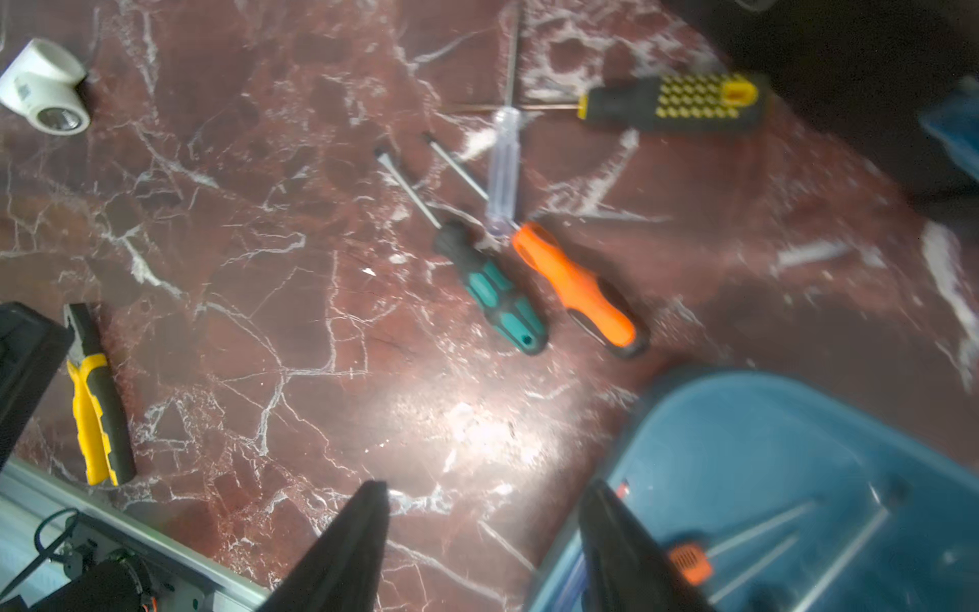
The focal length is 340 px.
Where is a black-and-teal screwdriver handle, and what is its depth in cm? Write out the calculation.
Position in the image: (505, 304)
Edge pixels: (439, 230), (542, 350)
Size in pixels = √((542 − 439)² + (350 − 230)²) = 158 px
Physical size ≈ 9.9 cm
Depth = focal length × physical size / size in pixels = 340 × 9.9 / 158 = 21.3 cm
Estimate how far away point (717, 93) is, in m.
0.177
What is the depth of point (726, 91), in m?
0.176
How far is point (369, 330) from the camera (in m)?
0.273
